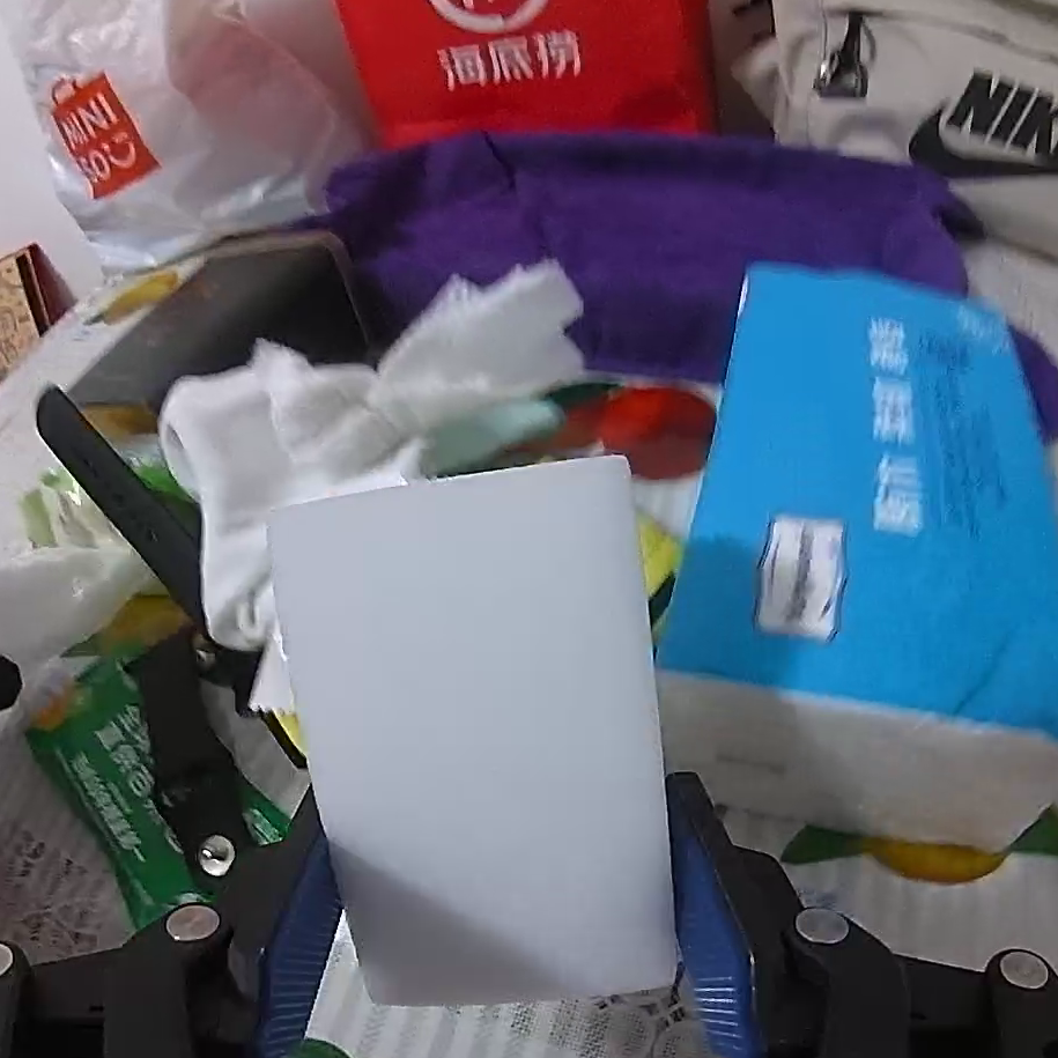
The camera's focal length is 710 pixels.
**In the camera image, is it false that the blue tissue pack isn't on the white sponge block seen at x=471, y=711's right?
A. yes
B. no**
A.

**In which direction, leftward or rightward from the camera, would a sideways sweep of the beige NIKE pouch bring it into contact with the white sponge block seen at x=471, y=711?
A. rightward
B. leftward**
B.

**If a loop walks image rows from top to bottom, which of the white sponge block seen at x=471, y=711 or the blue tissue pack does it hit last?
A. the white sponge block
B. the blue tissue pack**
A.

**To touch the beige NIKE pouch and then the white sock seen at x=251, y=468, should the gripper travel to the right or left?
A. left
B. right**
A.

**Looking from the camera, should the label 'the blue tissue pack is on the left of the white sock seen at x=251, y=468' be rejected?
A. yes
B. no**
A.

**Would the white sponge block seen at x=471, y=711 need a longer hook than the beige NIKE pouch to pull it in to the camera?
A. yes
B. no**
B.

